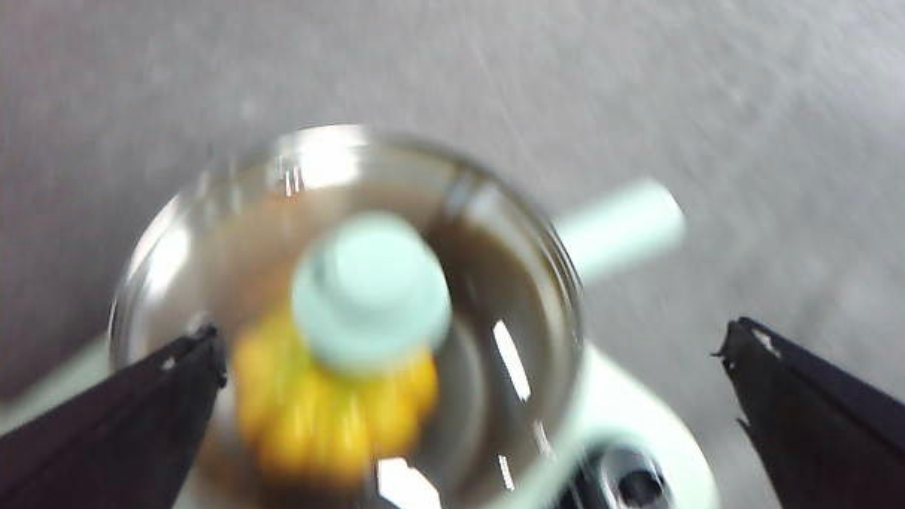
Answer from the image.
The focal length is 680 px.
Question: Check whether the end effector's approach axis comes within 0.9 inches of the lid at pixel (386, 291).
Answer: no

Question: With 5 inches more along my pointing direction, would I still be short of the lid at pixel (386, 291)?
Answer: no

